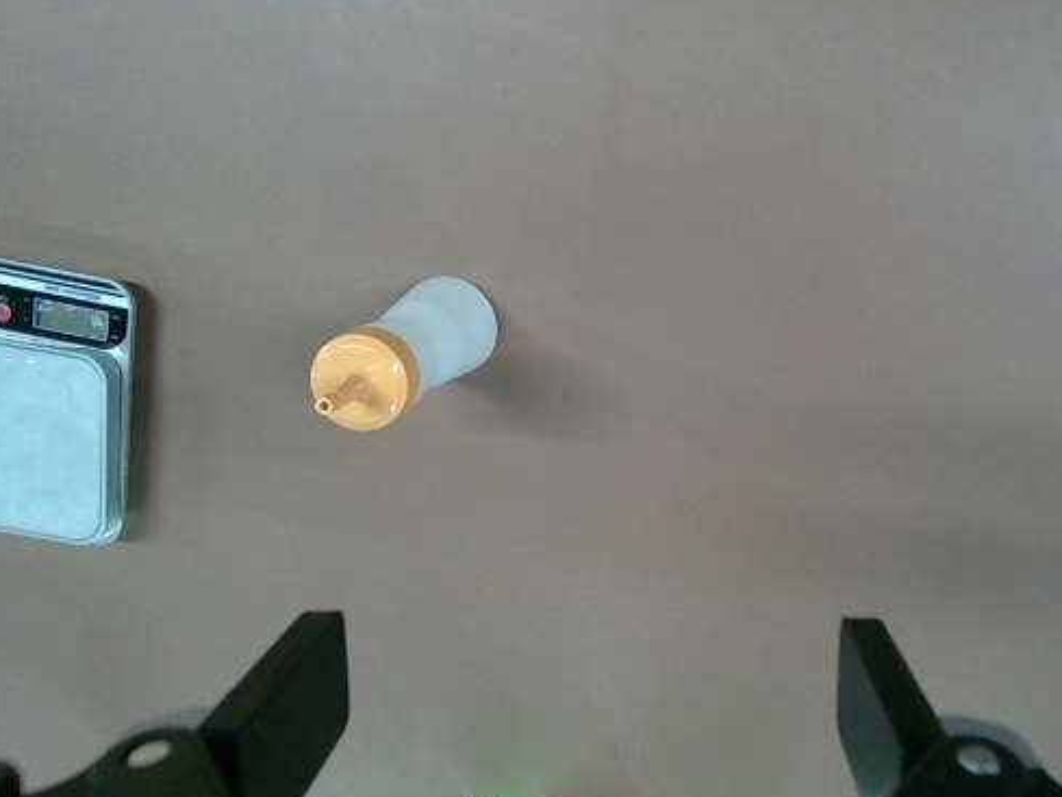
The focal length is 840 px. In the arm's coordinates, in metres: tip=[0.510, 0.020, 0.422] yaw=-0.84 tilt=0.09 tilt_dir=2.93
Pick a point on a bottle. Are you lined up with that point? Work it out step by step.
Bottle: at (439, 331)
Going straight down, the gripper lands at: (679, 311)
Gap right in the picture: about -0.138 m
Gap up in the picture: about 0.003 m
Picture right, in the arm's axes = (cos(yaw), sin(yaw)) = (cos(-0.84), sin(-0.84)) = (0.667, -0.745)
Picture up, in the arm's axes = (-sin(yaw), cos(yaw)) = (0.745, 0.667)
Move = gap right * picture right + gap up * picture up = -0.138 * (0.667, -0.745) + 0.003 * (0.745, 0.667) = (-0.090, 0.105) m
New position = tip + move = (0.510, 0.020) + (-0.090, 0.105) = (0.420, 0.125) m
Distance to move = sqrt((-0.090)^2 + 0.105^2) = 0.138 m
Lined up (within 0.02 m)? 0.138 >= 0.02, so no
